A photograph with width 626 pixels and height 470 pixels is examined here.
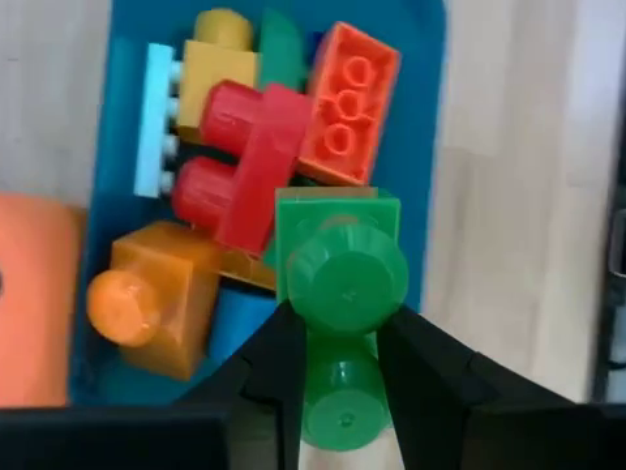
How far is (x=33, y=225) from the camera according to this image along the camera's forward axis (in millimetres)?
121

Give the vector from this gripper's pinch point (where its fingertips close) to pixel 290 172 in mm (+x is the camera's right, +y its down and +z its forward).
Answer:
(-15, -43, 47)

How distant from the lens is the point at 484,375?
66mm

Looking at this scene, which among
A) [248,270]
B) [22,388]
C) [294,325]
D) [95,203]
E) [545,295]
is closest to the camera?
[294,325]

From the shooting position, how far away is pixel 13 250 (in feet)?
0.38

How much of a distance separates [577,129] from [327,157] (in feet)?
0.64

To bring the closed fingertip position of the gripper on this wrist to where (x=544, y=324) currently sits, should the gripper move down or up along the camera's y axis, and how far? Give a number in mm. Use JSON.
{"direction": "down", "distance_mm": 35}

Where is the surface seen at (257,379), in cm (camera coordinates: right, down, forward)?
(-0.9, 2.2, 6.5)

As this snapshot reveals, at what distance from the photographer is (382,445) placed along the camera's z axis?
0.761 ft

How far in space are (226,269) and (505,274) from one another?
174 mm

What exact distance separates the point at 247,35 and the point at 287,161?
0.07 m

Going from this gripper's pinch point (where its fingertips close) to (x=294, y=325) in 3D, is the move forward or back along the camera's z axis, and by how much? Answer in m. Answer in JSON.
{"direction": "back", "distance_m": 0.022}

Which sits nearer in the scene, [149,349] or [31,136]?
[149,349]

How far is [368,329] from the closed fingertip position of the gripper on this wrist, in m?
0.02

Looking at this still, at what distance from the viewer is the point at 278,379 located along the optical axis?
6.5 centimetres

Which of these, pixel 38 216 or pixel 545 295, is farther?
pixel 545 295

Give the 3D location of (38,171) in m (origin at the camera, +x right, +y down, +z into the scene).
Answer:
(-0.124, -0.029, 0.186)

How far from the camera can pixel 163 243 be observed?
0.15 m

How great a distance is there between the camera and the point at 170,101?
16.9 centimetres

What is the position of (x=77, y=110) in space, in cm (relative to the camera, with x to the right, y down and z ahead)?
(-10.9, -5.8, 19.1)

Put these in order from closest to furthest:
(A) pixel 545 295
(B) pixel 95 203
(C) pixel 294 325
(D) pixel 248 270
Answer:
1. (C) pixel 294 325
2. (B) pixel 95 203
3. (D) pixel 248 270
4. (A) pixel 545 295

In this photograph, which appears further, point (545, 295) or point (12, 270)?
point (545, 295)

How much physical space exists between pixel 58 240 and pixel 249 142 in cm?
7.1

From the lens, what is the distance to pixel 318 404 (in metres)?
0.09

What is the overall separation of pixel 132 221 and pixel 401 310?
0.11m

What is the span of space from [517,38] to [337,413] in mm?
258

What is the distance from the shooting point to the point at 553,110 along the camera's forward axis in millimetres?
268
